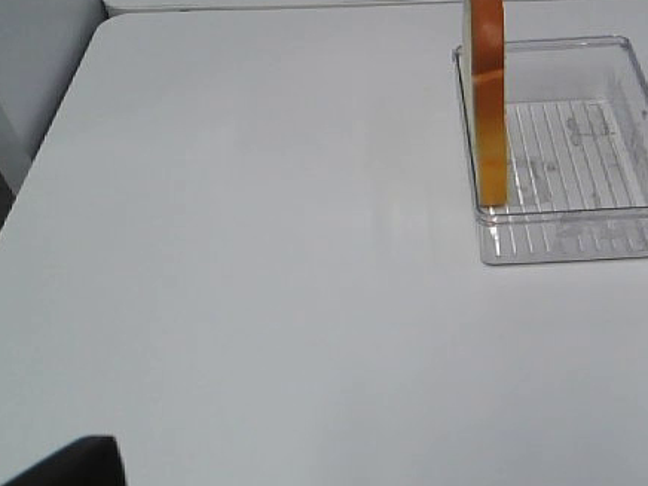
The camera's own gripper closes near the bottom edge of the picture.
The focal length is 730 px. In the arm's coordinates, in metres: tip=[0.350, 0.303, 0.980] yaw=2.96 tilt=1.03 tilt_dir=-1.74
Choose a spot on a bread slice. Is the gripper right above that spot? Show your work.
Bread slice: at (485, 43)
Where the gripper would land: below the picture
Error right in the picture ≈ 0.038 m
Error up in the picture ≈ 0.333 m
Picture right, in the arm's axes = (cos(yaw), sin(yaw)) = (cos(2.96), sin(2.96)) = (-0.984, 0.181)
Picture up, in the arm's axes = (-sin(yaw), cos(yaw)) = (-0.181, -0.984)
Move = error right × picture right + error up × picture up = 0.038 × (-0.984, 0.181) + 0.333 × (-0.181, -0.984) = (-0.098, -0.321) m
Goal = tip + move = (0.350, 0.303) + (-0.098, -0.321) = (0.252, -0.018) m
Length of the move = √((-0.098)² + (-0.321)²) = 0.336 m
Lined up (within 0.02 m)? 0.336 ≥ 0.02, so no
